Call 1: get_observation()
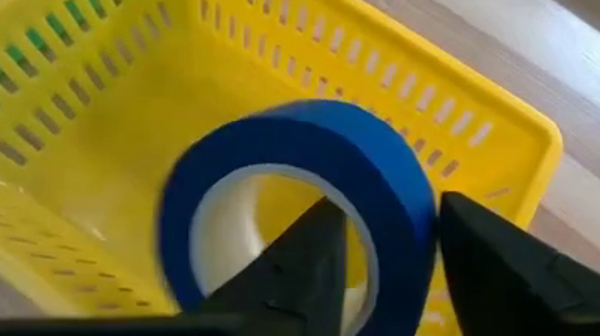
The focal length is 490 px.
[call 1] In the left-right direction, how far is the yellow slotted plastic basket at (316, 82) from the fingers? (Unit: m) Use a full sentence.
The left/right gap between the gripper fingers and the yellow slotted plastic basket at (316, 82) measures 0.025 m left.
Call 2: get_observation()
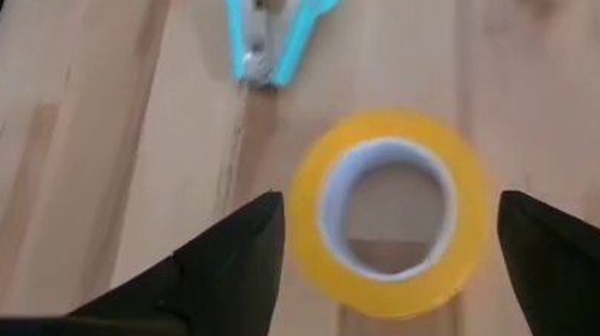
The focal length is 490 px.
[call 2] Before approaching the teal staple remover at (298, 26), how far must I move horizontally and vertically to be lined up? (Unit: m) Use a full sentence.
To aim the arm at the teal staple remover at (298, 26), jog it 0.033 m left and 0.027 m up.
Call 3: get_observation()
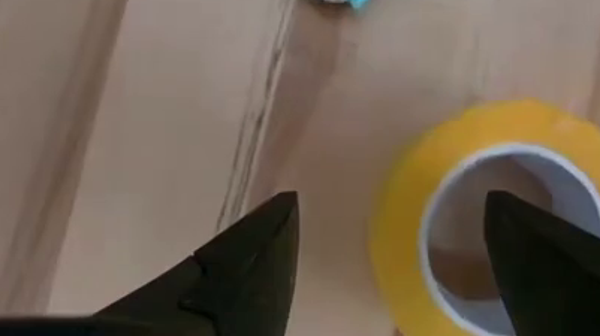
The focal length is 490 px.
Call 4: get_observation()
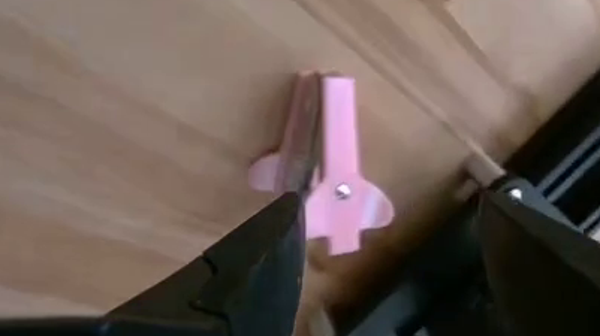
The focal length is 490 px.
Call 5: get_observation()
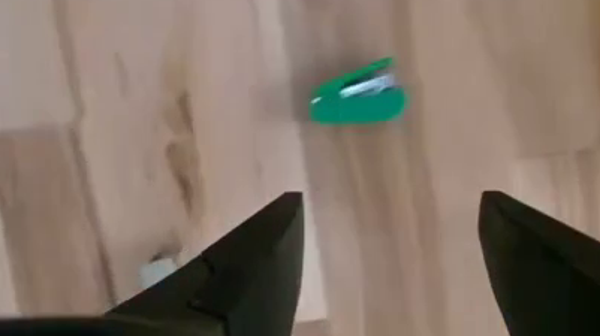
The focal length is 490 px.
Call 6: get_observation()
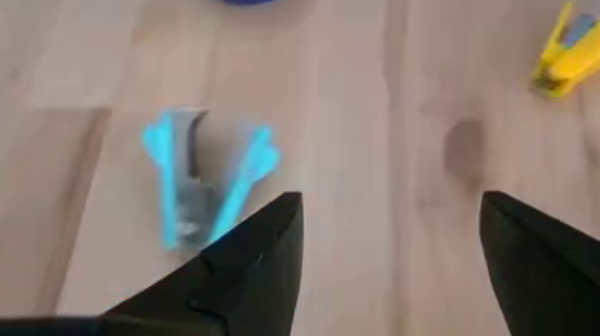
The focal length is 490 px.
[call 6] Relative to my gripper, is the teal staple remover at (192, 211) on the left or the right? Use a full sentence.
Horizontally, the teal staple remover at (192, 211) is offset from the gripper to the left.
